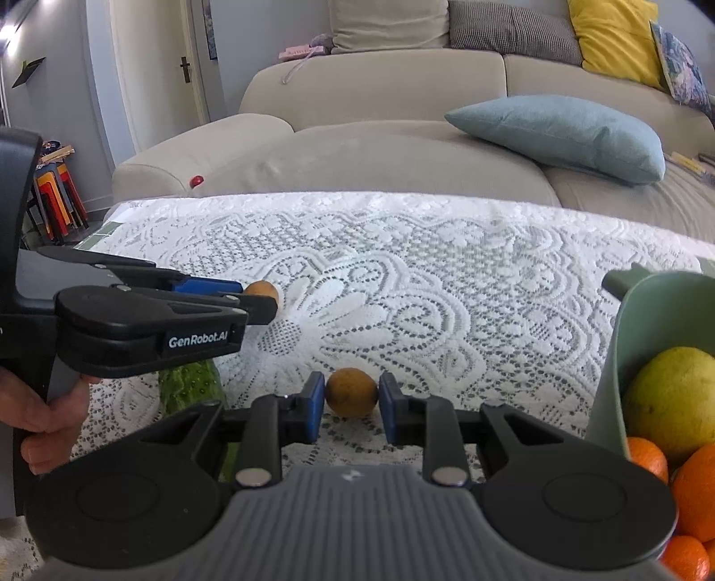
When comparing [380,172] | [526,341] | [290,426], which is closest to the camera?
[290,426]

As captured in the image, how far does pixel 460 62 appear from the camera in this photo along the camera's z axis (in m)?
0.86

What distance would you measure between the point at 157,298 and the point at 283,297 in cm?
13.8

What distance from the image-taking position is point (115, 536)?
0.108 ft

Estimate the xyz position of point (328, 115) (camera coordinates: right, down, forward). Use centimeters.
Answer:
(-8.7, -64.9, 104.6)

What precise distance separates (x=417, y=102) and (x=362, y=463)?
3.598 ft

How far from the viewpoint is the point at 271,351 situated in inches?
8.55

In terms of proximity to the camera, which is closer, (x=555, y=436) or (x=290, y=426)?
(x=555, y=436)

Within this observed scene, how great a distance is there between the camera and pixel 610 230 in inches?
12.21

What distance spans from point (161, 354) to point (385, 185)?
42.2 centimetres

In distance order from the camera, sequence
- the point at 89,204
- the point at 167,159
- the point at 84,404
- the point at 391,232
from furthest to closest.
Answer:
the point at 89,204 → the point at 167,159 → the point at 391,232 → the point at 84,404

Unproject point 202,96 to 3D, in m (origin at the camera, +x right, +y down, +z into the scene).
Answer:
(-1.311, -1.786, 2.303)

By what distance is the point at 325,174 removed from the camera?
1.730ft

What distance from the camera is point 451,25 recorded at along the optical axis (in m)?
0.85

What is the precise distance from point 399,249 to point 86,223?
275.0cm

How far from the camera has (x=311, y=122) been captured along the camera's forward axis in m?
1.07

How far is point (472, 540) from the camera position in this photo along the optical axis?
39 mm

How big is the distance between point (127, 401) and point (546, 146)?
69.0cm

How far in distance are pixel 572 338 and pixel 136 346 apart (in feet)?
0.80

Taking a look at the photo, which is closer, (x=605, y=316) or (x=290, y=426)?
(x=290, y=426)

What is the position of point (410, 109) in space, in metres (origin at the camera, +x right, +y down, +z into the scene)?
(0.186, -0.628, 0.960)

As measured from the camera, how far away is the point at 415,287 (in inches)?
10.16

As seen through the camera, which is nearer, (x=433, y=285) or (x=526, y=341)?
(x=526, y=341)
